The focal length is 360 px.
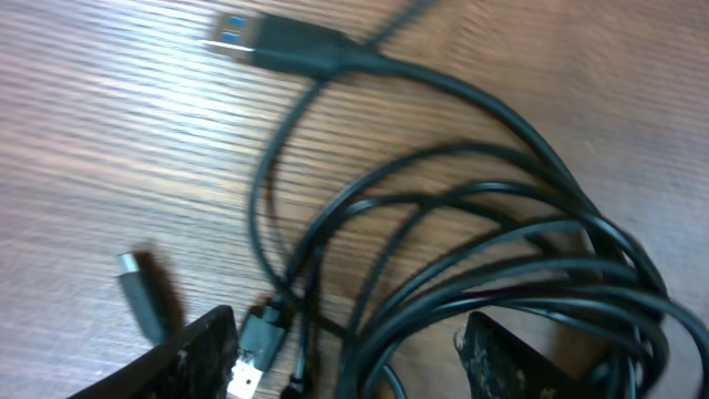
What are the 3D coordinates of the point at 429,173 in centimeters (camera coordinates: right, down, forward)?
(2.3, -0.9, 11.3)

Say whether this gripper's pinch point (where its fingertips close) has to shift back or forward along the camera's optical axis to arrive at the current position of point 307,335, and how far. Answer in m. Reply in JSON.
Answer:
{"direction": "forward", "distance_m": 0.026}

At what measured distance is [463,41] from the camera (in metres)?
0.107

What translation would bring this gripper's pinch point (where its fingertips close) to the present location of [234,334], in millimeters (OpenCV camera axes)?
(-31, 2, 1)

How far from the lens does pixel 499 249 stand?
0.380 ft

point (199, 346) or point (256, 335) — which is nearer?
point (199, 346)

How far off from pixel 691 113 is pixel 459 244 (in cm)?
7.9

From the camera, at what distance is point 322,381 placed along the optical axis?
0.126 meters

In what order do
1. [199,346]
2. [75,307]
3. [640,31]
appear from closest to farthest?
[199,346], [640,31], [75,307]

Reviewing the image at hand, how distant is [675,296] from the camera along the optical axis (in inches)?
4.58

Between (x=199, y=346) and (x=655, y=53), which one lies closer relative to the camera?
(x=199, y=346)

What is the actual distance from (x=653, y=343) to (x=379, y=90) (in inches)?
4.39

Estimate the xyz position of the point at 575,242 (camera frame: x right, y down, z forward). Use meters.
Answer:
(0.071, 0.013, 0.114)

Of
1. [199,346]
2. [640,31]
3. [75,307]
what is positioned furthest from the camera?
[75,307]

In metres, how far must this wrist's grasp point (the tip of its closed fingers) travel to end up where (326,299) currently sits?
0.028

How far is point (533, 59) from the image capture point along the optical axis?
107 millimetres

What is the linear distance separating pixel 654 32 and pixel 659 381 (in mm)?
107

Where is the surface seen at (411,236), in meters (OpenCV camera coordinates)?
(0.018, 0.012, 0.117)

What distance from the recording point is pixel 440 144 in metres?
0.112

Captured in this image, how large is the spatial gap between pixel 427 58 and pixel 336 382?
11.2cm

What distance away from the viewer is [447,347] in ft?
0.402

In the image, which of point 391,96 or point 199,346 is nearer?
point 199,346

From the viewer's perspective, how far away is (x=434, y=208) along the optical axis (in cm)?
11.5

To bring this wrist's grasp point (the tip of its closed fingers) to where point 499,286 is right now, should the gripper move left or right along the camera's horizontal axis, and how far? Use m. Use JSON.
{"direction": "right", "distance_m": 0.047}

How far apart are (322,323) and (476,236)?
59 millimetres

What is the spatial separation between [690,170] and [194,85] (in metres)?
0.156

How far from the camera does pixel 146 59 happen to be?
0.111m
